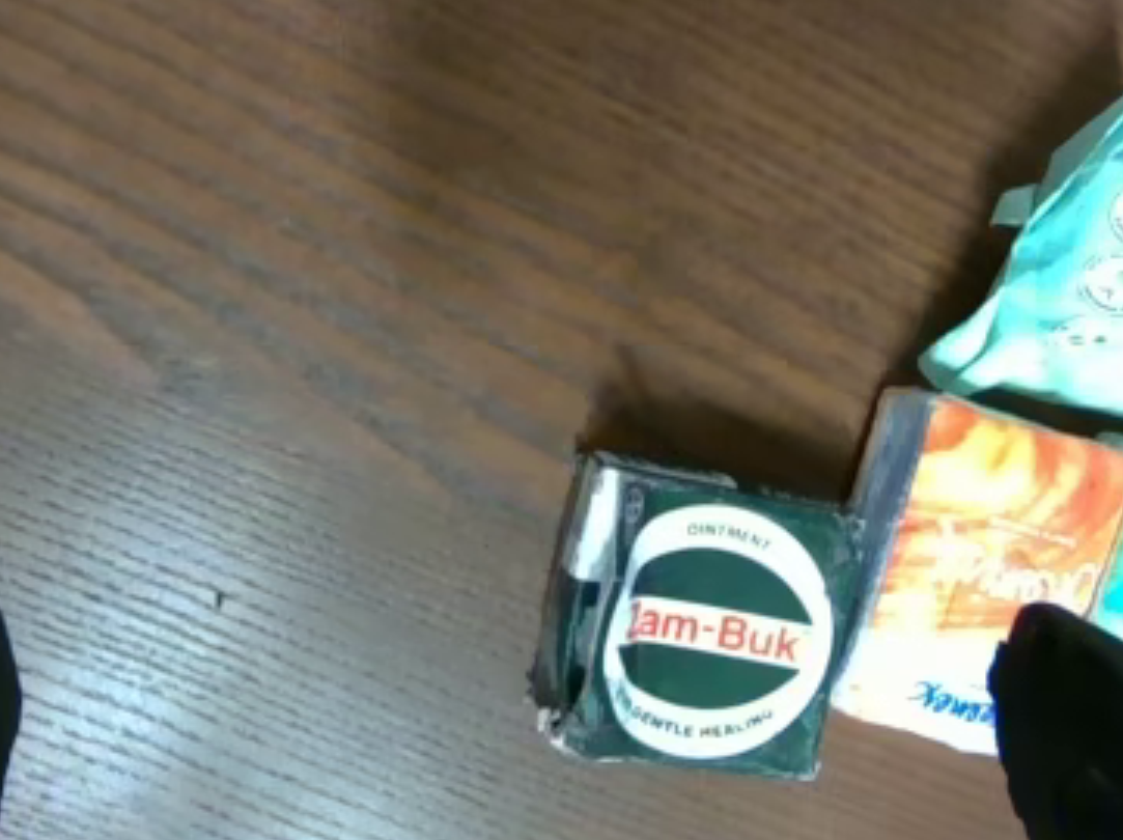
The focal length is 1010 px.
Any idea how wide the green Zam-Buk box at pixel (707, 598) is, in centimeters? roughly 6.5 centimeters
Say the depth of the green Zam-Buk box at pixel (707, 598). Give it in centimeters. The green Zam-Buk box at pixel (707, 598) sits about 21.4 centimeters away.
